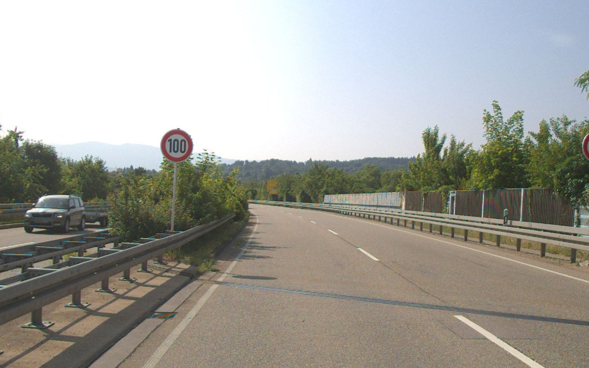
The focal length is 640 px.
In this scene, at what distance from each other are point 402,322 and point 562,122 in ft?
77.4

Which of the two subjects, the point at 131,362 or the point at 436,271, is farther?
the point at 436,271

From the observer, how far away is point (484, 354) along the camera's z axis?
6.53 metres

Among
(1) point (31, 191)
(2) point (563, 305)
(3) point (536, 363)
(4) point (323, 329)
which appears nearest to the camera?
(3) point (536, 363)

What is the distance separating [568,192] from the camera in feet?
75.1

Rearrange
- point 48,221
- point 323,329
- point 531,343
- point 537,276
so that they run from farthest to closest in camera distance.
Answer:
point 48,221
point 537,276
point 323,329
point 531,343

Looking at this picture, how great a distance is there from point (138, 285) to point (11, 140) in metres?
33.1

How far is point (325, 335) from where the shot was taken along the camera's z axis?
290 inches

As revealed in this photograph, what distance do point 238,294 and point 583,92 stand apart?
1469cm

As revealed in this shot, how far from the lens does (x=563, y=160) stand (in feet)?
77.1

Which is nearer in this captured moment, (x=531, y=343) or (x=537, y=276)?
(x=531, y=343)

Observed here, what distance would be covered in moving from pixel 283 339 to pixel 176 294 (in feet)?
12.3

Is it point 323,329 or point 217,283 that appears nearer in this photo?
point 323,329

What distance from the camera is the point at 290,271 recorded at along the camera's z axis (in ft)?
47.3

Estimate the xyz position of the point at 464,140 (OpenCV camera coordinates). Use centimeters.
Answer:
(1158, -285, 4340)

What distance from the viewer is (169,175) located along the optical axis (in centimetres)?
1950

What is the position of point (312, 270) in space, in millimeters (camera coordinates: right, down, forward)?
(415, 1872, 14585)

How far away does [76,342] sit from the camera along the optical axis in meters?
6.58

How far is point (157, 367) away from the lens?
5.97 metres

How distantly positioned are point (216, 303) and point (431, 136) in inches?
1826

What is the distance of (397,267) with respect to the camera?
15.1 meters

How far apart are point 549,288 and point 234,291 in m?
5.83

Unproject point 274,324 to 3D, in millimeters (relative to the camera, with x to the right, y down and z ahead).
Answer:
(-251, 1694, 8114)
